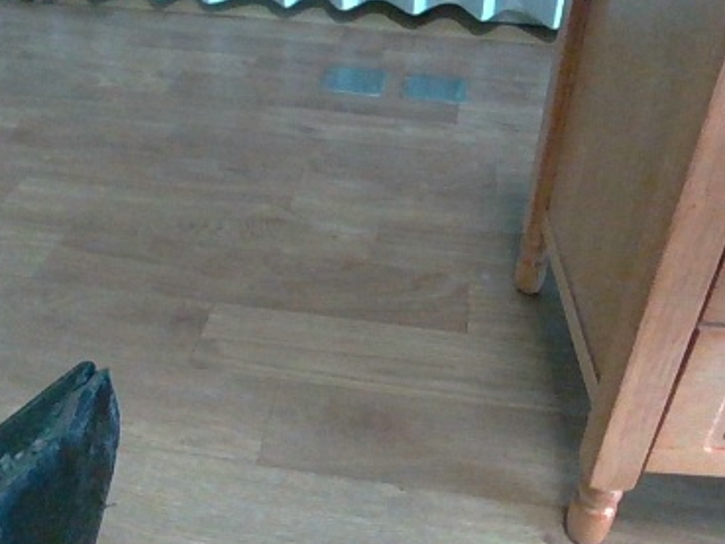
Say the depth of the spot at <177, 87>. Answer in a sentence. The depth is 149.4 cm.
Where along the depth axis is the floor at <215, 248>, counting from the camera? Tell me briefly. Around 105.7 cm.
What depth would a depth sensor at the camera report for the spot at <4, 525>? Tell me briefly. About 7.3 cm from the camera.
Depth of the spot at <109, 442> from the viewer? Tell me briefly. 9.8 cm from the camera.
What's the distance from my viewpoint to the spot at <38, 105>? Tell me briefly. Roughly 139.8 cm from the viewpoint.
